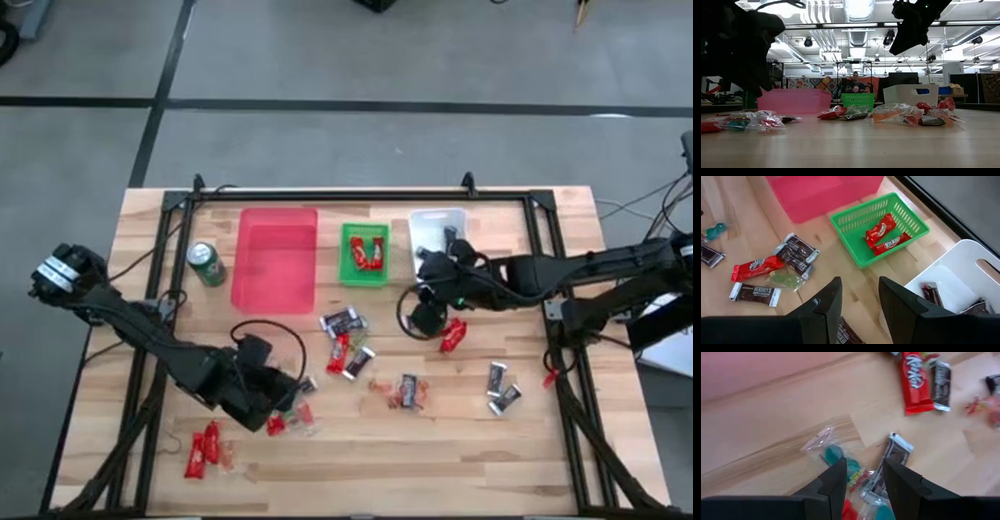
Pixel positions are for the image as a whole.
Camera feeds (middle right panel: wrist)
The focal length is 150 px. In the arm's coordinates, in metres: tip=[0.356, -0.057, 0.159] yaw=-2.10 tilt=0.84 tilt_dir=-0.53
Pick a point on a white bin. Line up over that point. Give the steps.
White bin: pixel (963, 274)
Going straight down, the gripper lands at: (855, 315)
Gap right in the image ≈ 0.200 m
Gap up in the image ≈ 0.070 m
Image right, in the arm's axes = (cos(yaw), sin(yaw)) = (cos(-2.10), sin(-2.10)) = (-0.505, -0.863)
Image up, in the arm's axes = (-sin(yaw), cos(yaw)) = (0.863, -0.505)
Move = gap right × image right + gap up × image up = 0.200 × (-0.505, -0.863) + 0.070 × (0.863, -0.505) = (-0.041, -0.208) m
Goal = tip + move = (0.356, -0.057) + (-0.041, -0.208) = (0.315, -0.265) m
Distance to move = √((-0.041)² + (-0.208)²) = 0.212 m
Lined up already (within 0.02 m)? 0.212 ≥ 0.02, so no
